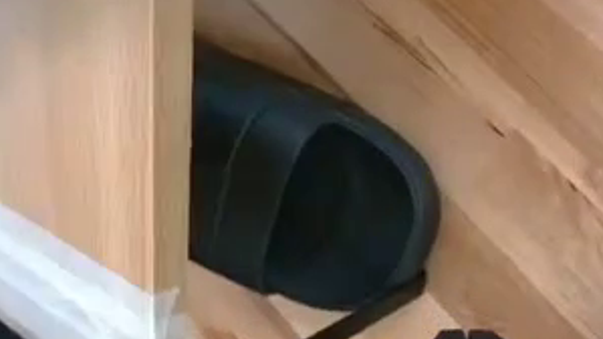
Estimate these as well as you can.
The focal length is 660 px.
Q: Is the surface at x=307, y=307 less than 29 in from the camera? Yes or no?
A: Yes
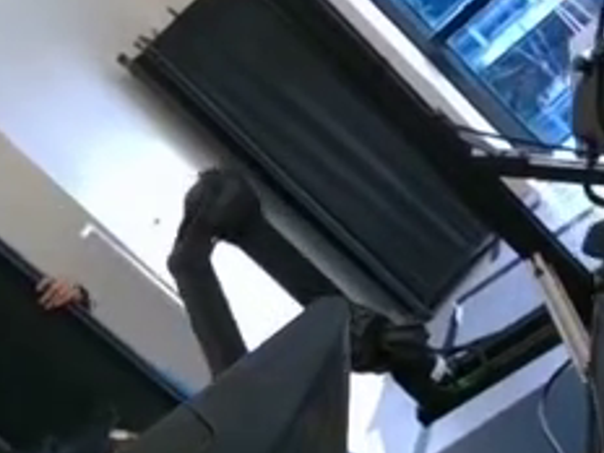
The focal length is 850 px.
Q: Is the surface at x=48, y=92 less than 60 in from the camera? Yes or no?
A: No
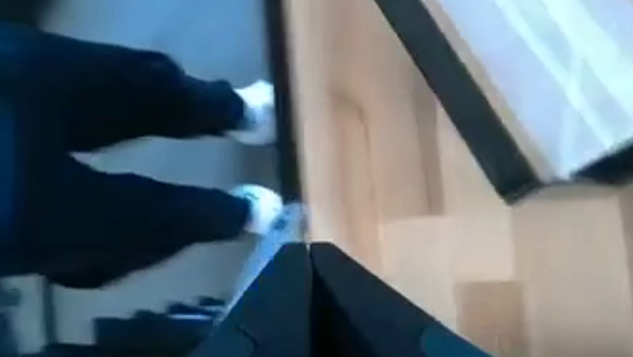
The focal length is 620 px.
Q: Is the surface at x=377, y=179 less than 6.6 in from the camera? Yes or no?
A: No
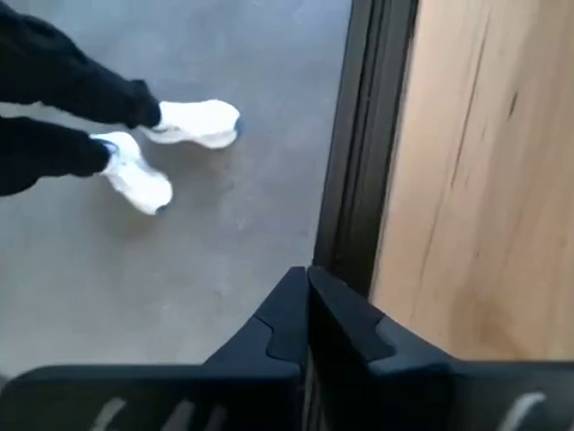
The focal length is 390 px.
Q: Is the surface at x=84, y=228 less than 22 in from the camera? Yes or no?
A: No
